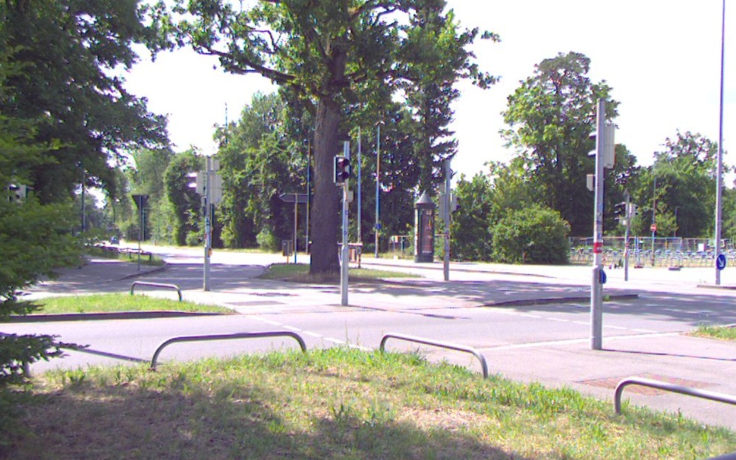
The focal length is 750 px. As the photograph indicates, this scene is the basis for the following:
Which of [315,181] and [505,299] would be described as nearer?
[505,299]

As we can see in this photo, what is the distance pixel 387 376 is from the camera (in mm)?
7284

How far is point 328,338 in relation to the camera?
1081 cm

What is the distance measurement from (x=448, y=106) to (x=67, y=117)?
136 ft

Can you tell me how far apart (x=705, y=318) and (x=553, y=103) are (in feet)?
223

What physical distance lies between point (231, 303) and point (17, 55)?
33.0ft

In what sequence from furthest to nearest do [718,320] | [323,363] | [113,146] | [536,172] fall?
[536,172] > [113,146] > [718,320] > [323,363]

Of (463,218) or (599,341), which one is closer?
(599,341)

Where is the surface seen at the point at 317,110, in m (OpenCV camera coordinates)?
(-1.67, -3.77, 24.62)

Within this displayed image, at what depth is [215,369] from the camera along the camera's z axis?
7.34m

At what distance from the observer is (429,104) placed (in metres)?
69.6

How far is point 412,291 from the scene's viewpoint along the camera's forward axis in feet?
61.9

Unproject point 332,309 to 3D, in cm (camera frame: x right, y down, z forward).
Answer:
(-71, 150, 1466)

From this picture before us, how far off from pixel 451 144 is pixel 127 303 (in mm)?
59607

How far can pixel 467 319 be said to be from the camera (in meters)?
13.3

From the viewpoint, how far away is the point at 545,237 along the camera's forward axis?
182ft

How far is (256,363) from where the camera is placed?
7.63 meters

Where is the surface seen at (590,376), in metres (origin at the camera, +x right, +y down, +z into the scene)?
(2.39, 1.52, 8.14)

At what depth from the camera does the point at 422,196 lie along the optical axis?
58.0m

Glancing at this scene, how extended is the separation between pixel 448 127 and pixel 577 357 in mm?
62900

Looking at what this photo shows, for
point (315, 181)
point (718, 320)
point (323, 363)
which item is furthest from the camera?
point (315, 181)

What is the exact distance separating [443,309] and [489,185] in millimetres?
44793

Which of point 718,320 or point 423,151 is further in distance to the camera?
point 423,151
